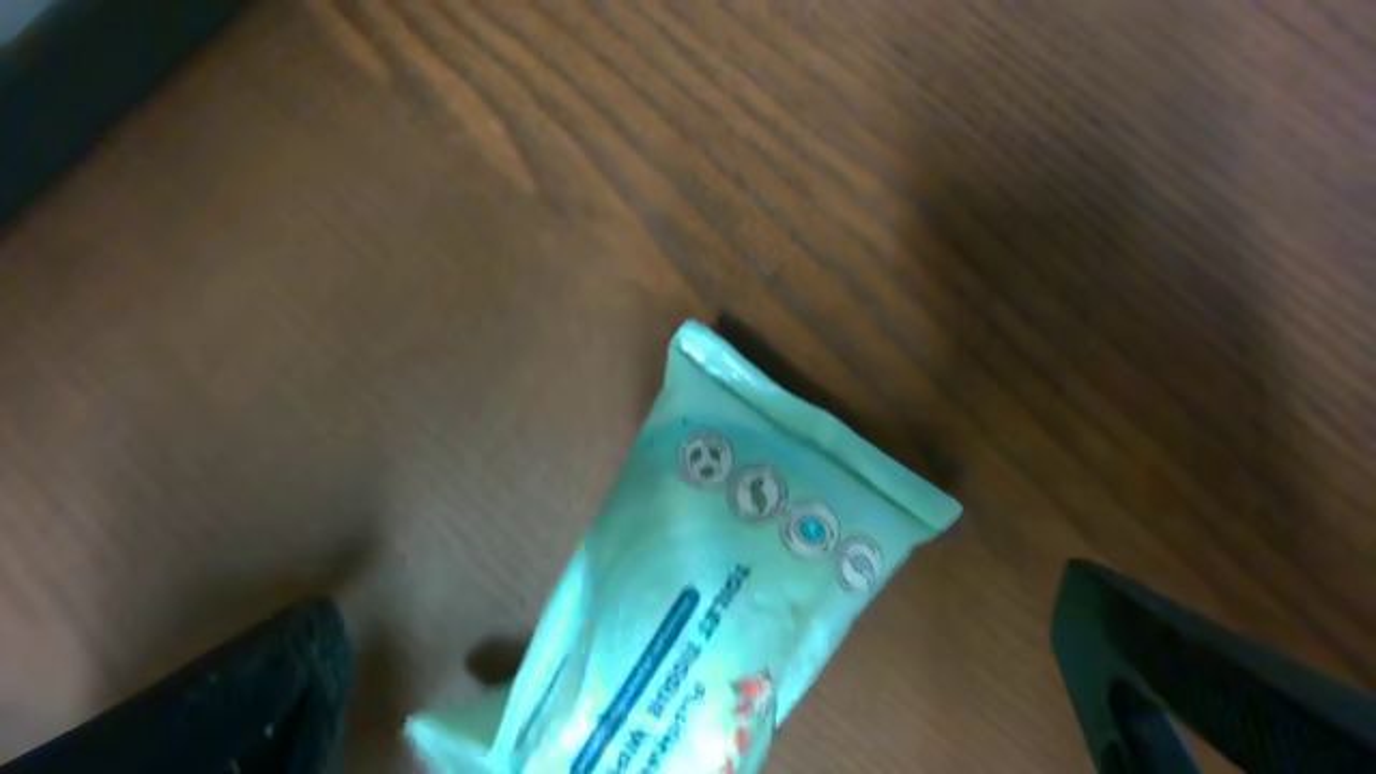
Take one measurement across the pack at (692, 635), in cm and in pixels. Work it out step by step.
Real size ≈ 6.8 cm
Edges: (574, 552), (794, 706)
Size in pixels = √((794 - 574)² + (706 - 552)²) = 269 px
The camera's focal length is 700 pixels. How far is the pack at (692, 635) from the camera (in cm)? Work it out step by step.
Distance = focal length · real size / size in pixels = 700 · 6.8 / 269 = 17.7 cm
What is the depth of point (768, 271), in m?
0.207
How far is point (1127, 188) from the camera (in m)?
0.211
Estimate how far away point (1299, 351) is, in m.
0.204
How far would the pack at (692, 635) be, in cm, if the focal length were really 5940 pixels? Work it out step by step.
Distance = focal length · real size / size in pixels = 5940 · 6.8 / 269 = 150.2 cm
